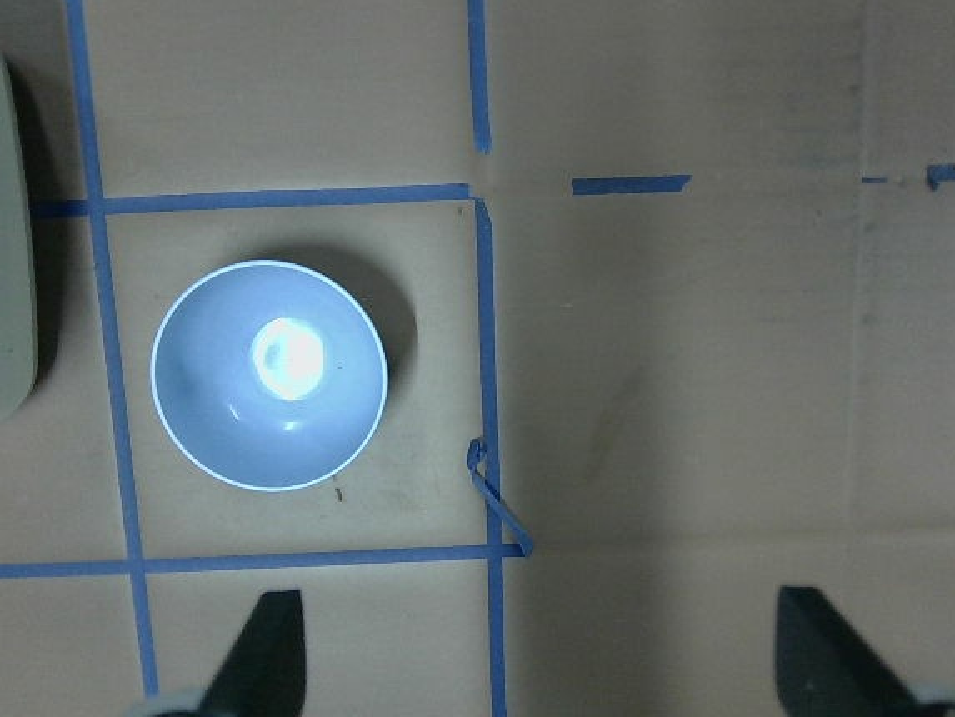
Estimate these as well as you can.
Operator: Does the TCP fall short of the blue bowl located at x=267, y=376 after 45 centimeters along its heading?
1) Yes
2) No
Robot: 2
Operator: I need to line up with the blue bowl. How far sideways?
1) left by 15.3 centimeters
2) right by 15.3 centimeters
Robot: 1
